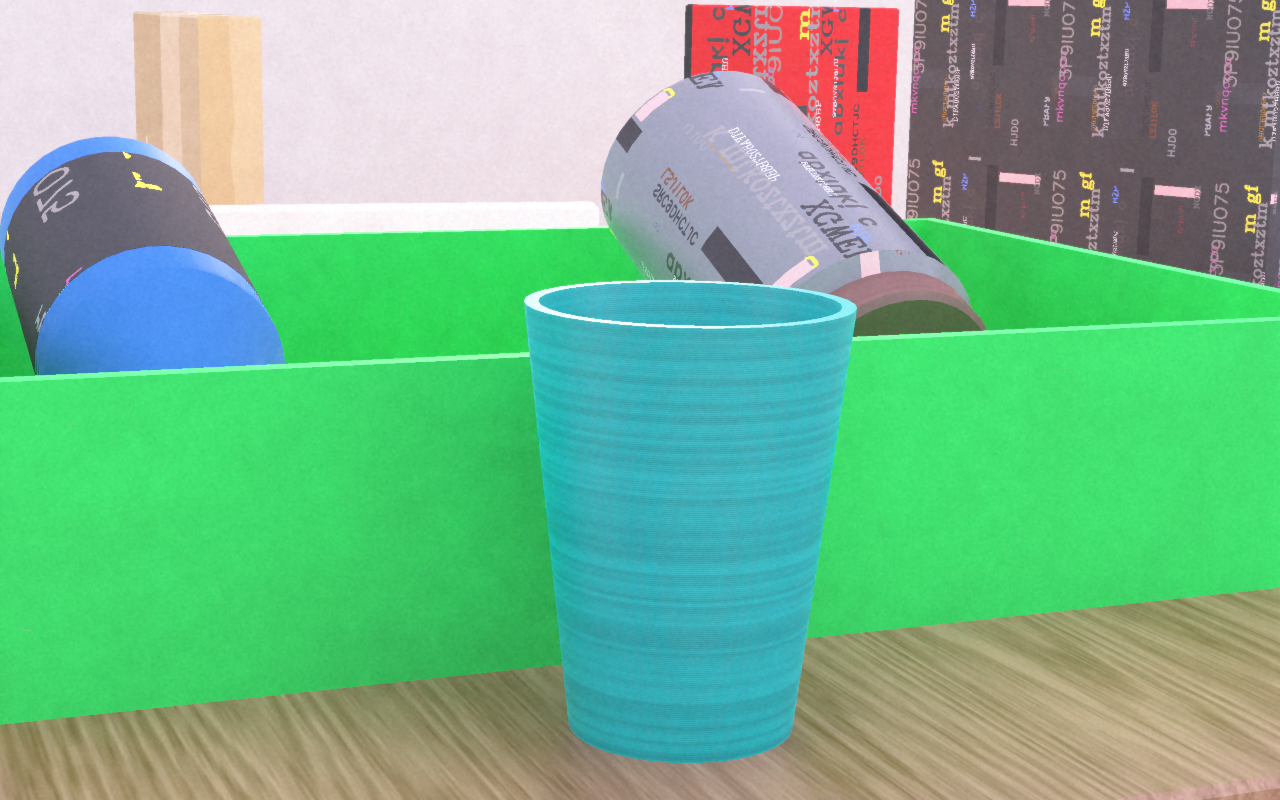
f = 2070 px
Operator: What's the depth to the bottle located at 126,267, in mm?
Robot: It's 540 millimeters away.
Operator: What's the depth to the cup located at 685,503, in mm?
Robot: It's 415 millimeters away.
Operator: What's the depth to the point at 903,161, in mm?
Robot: It's 3714 millimeters away.
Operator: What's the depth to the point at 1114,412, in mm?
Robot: It's 541 millimeters away.
